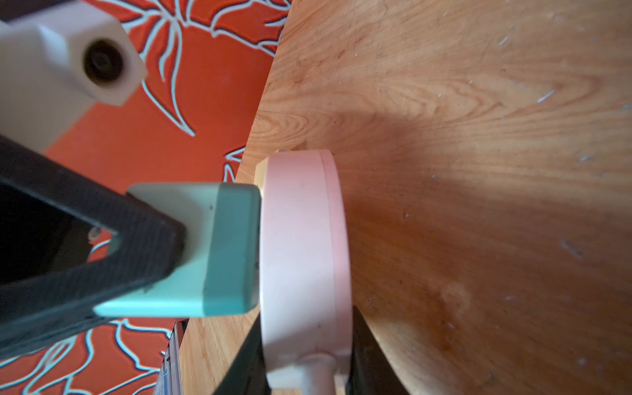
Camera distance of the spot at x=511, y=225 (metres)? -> I'd estimate 0.091 metres.
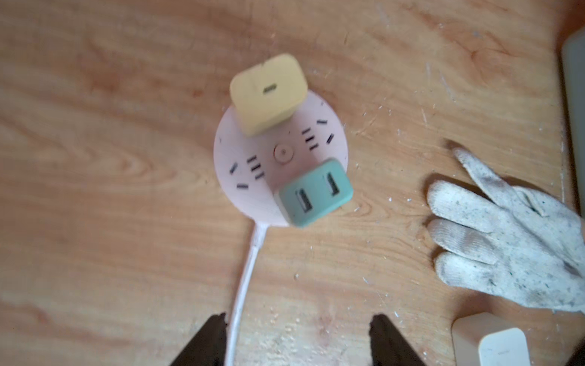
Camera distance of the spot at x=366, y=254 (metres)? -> I'd estimate 0.218 metres.
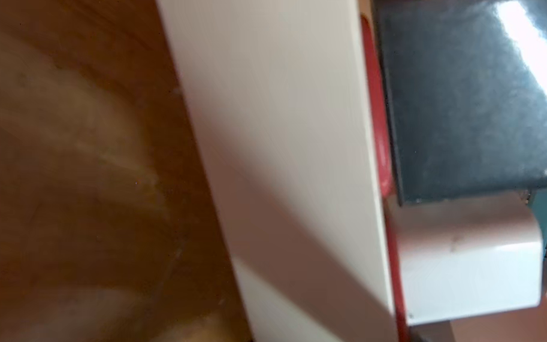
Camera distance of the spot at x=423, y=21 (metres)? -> I'd estimate 0.064 metres.
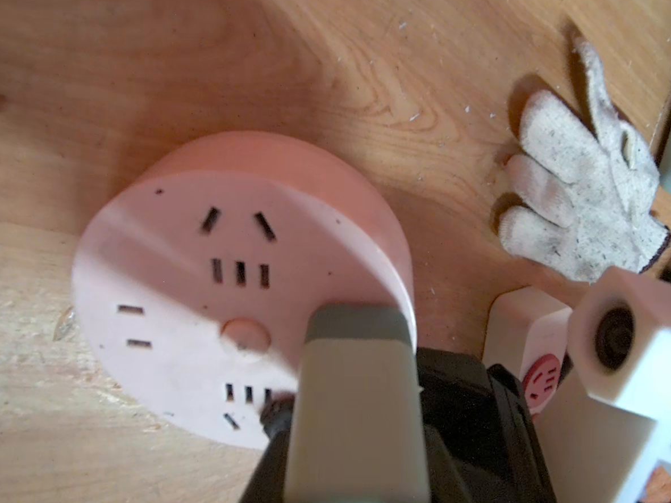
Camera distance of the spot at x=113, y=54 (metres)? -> I'd estimate 0.118 metres.
